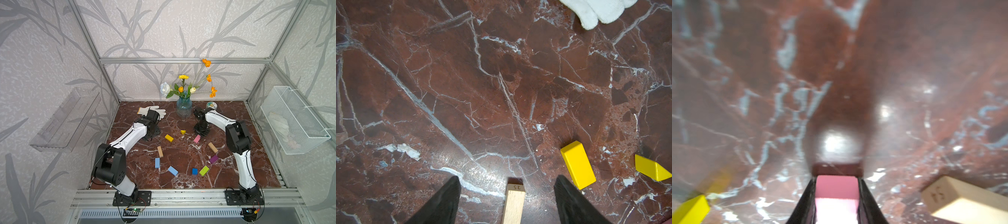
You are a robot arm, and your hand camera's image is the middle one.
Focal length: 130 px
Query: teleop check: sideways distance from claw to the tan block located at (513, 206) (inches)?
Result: 0.3 inches to the right
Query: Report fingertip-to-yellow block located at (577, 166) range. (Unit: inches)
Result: 5.2 inches
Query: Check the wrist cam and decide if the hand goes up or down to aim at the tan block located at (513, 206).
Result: down
